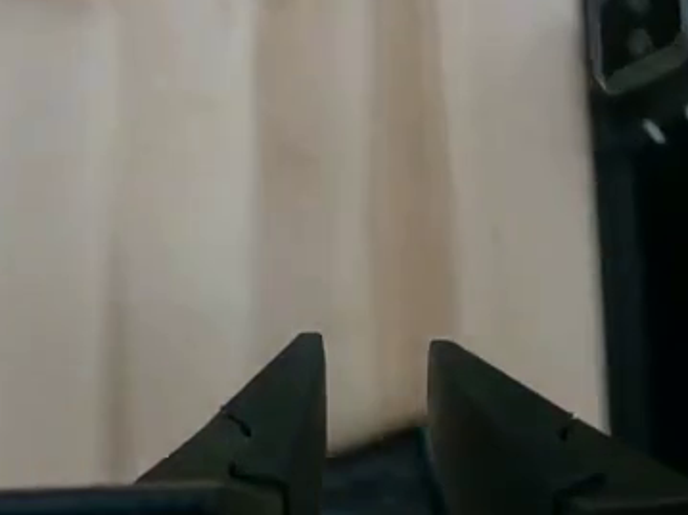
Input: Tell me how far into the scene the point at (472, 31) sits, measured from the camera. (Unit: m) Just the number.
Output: 0.280
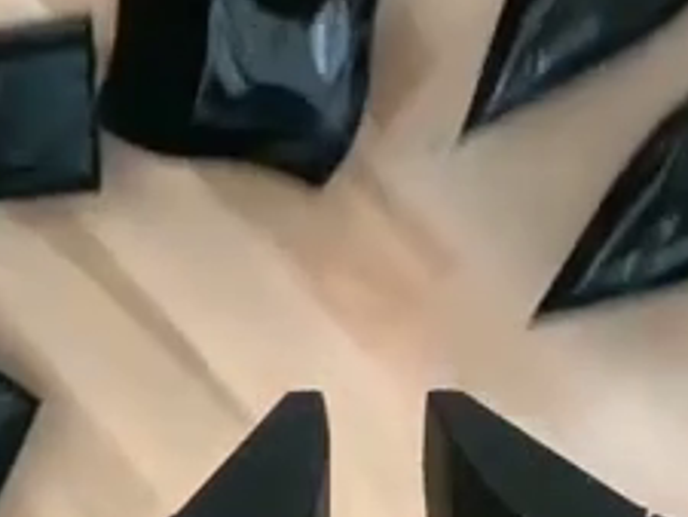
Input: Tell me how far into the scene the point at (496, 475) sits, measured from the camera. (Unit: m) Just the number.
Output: 0.085
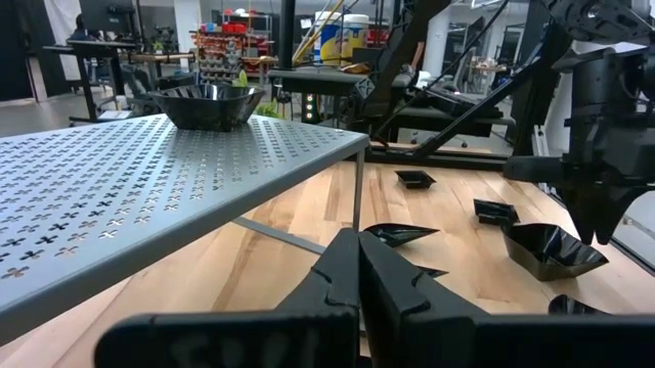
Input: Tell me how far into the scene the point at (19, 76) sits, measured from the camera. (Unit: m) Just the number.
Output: 3.370
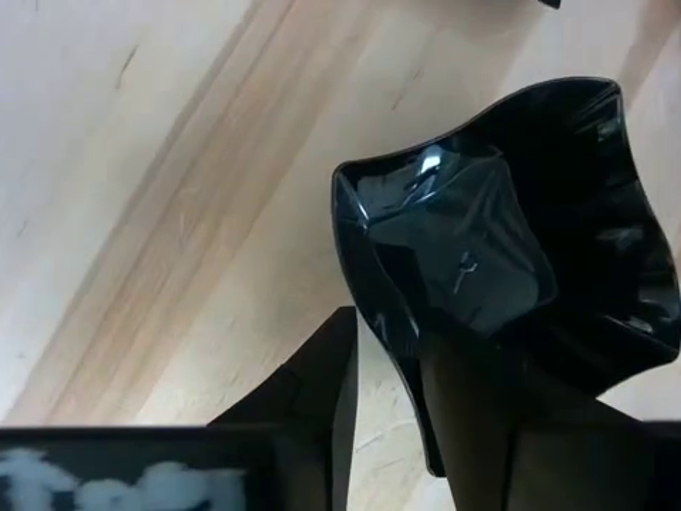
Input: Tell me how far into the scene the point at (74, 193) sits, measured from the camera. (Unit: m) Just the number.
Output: 0.123
